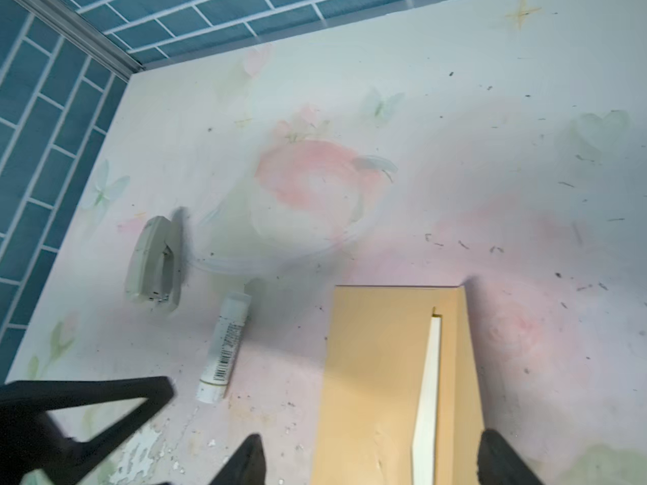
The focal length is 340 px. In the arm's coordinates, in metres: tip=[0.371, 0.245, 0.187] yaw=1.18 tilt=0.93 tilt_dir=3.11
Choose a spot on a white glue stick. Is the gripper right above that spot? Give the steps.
White glue stick: pixel (221, 351)
Going straight down, the gripper lands at: (471, 420)
Error right in the picture ≈ -0.218 m
Error up in the picture ≈ 0.054 m
Picture right, in the arm's axes = (cos(yaw), sin(yaw)) = (cos(1.18), sin(1.18)) = (0.381, 0.925)
Picture up, in the arm's axes = (-sin(yaw), cos(yaw)) = (-0.925, 0.381)
Move = error right × picture right + error up × picture up = -0.218 × (0.381, 0.925) + 0.054 × (-0.925, 0.381) = (-0.133, -0.181) m
New position = tip + move = (0.371, 0.245) + (-0.133, -0.181) = (0.238, 0.064) m
Distance to move = √((-0.133)² + (-0.181)²) = 0.225 m
Lined up (within 0.02 m)? 0.225 ≥ 0.02, so no
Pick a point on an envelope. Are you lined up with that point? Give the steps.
Envelope: pixel (372, 409)
Going straight down, the gripper lands at: (471, 420)
Error right in the picture ≈ -0.074 m
Error up in the picture ≈ 0.006 m
Picture right, in the arm's axes = (cos(yaw), sin(yaw)) = (cos(1.18), sin(1.18)) = (0.381, 0.925)
Picture up, in the arm's axes = (-sin(yaw), cos(yaw)) = (-0.925, 0.381)
Move = error right × picture right + error up × picture up = -0.074 × (0.381, 0.925) + 0.006 × (-0.925, 0.381) = (-0.034, -0.066) m
New position = tip + move = (0.371, 0.245) + (-0.034, -0.066) = (0.337, 0.179) m
Distance to move = √((-0.034)² + (-0.066)²) = 0.074 m
Lined up (within 0.02 m)? 0.074 ≥ 0.02, so no
